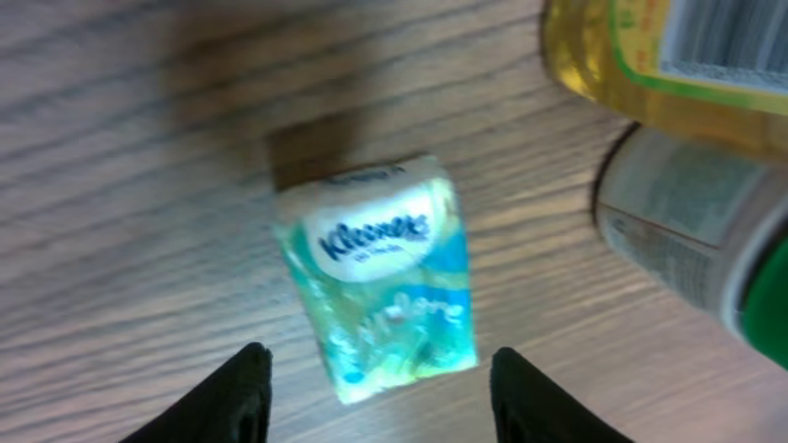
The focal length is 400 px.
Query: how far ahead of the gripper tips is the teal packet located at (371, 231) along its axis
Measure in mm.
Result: roughly 25 mm
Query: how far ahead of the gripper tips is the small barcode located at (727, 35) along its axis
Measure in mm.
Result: roughly 13 mm
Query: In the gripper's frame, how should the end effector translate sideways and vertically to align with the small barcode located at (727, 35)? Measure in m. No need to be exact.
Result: right by 0.07 m; up by 0.07 m
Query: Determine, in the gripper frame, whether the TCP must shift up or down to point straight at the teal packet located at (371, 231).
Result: up
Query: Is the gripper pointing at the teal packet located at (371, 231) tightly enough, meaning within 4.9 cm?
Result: yes
